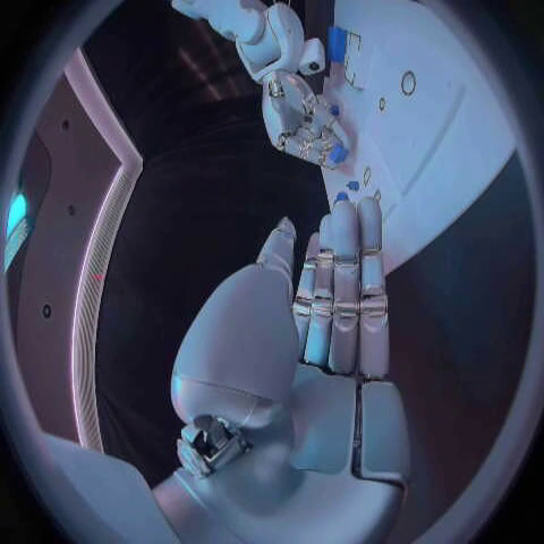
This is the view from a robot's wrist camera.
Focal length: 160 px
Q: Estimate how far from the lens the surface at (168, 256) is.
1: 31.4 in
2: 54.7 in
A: 1
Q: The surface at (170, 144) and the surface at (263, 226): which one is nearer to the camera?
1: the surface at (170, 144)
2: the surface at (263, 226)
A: 2
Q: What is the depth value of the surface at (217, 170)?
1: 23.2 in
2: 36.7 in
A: 2
